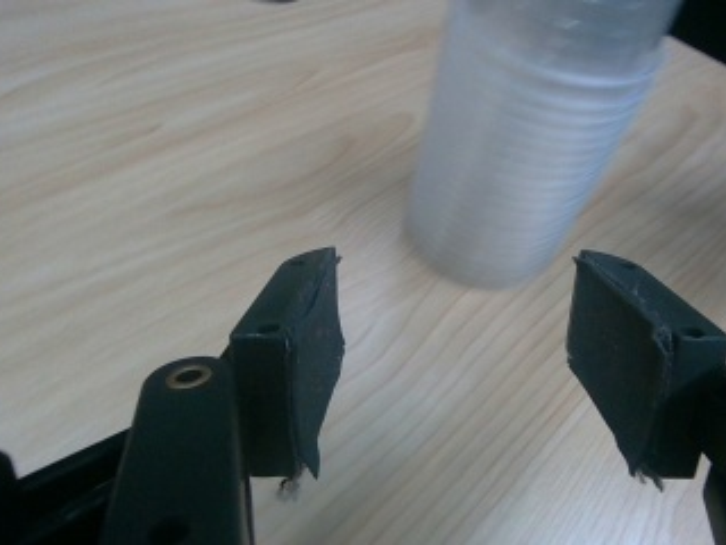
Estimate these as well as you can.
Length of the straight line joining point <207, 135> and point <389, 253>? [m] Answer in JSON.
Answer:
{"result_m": 0.113}
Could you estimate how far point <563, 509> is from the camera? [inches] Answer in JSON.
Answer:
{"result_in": 6.0}
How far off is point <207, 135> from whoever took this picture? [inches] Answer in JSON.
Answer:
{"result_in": 9.9}
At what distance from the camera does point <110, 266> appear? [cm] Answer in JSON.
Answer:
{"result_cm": 19.8}
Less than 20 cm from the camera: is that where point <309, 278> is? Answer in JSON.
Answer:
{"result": true}
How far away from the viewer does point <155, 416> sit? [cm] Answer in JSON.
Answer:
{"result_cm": 6.4}
